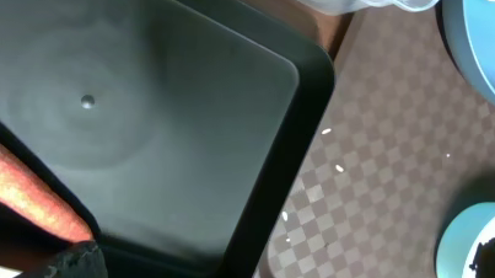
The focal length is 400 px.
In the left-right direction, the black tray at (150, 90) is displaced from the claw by 3.5 in left.
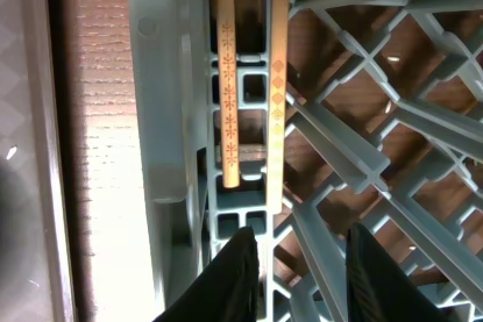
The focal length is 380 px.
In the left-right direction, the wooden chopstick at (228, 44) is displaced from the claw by 1.1 in left.
